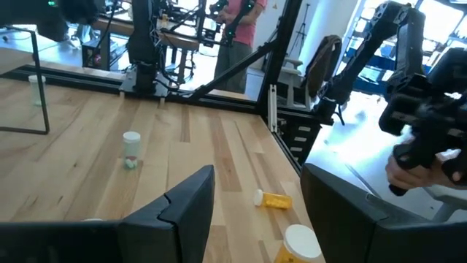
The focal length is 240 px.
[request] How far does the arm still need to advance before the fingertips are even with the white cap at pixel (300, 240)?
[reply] Roughly 0.122 meters ahead of the tips.
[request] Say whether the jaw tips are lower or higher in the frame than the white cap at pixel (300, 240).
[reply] The jaw tips are higher in the frame.
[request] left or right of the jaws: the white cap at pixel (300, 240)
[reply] Easy: right.
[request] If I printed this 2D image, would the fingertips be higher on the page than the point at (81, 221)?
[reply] Yes.
